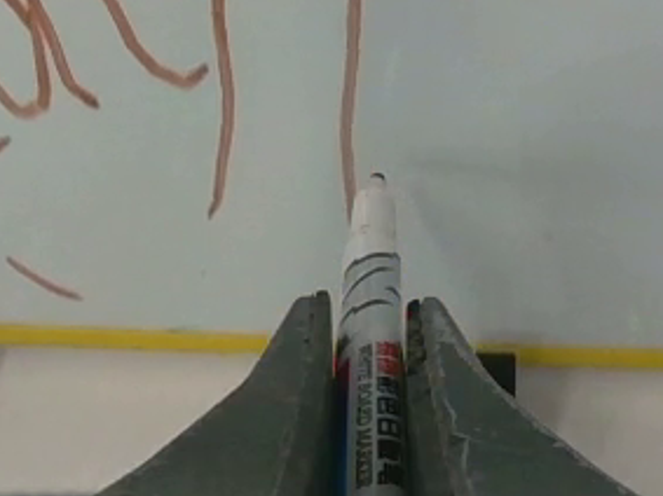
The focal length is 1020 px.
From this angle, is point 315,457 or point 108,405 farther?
point 108,405

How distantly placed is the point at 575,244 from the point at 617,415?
46 millimetres

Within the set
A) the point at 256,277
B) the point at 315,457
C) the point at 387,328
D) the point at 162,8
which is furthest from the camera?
the point at 256,277

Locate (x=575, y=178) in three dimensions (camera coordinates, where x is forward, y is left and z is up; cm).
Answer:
(22.8, -5.6, 1.6)

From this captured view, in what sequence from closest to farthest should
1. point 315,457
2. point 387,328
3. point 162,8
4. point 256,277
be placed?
point 315,457, point 387,328, point 162,8, point 256,277

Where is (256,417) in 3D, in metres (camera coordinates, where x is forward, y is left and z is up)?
(0.097, 0.007, -0.016)

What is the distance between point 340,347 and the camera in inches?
5.20

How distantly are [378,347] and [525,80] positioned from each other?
0.358 feet

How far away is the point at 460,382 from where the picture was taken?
106 millimetres

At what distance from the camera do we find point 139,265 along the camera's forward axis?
0.26 m

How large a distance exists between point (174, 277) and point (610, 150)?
111 mm

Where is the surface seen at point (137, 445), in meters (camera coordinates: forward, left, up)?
(0.265, 0.049, -0.050)

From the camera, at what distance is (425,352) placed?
11.7 cm

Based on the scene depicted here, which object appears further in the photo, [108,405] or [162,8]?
[108,405]

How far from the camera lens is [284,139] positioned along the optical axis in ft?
0.77

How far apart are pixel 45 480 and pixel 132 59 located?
4.39 inches

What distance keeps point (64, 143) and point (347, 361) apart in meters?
0.14

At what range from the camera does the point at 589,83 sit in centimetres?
21.6

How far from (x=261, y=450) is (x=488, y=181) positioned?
152 millimetres

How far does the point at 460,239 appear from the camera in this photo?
0.24m

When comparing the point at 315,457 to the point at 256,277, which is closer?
the point at 315,457

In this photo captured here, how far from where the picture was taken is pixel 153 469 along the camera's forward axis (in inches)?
3.46

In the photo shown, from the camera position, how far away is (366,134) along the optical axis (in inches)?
9.05
